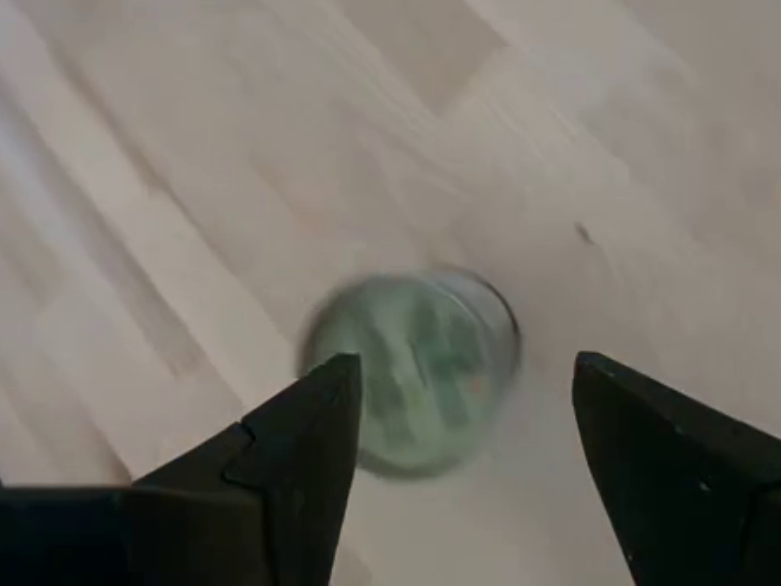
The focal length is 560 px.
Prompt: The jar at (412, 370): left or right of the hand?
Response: left

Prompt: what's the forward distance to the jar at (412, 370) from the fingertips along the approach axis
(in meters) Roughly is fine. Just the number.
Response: 0.09

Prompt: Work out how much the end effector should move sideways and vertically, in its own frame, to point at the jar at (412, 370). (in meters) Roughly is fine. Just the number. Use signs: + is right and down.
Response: -0.01, 0.05

